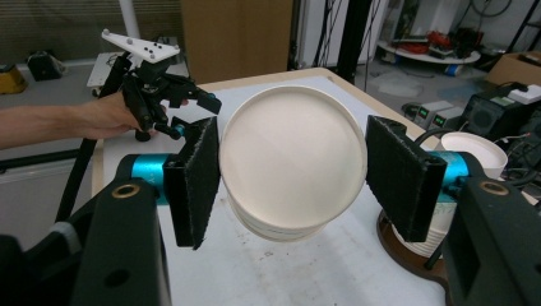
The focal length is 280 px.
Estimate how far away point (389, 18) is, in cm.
300.7
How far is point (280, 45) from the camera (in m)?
2.173
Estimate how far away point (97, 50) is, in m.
2.467
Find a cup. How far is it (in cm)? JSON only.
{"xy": [292, 158], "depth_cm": 10.4}
